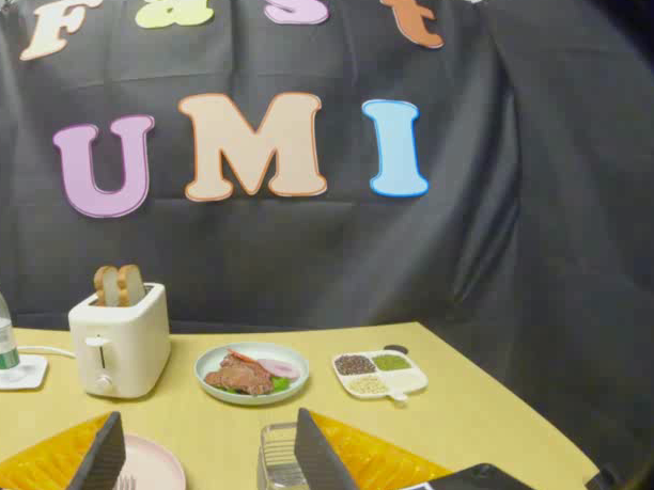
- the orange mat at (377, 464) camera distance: 94 mm
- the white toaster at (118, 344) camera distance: 427 mm
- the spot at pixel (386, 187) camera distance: 970 mm
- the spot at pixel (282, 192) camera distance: 908 mm
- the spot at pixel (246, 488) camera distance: 307 mm
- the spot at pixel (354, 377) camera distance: 601 mm
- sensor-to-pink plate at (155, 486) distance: 268 mm
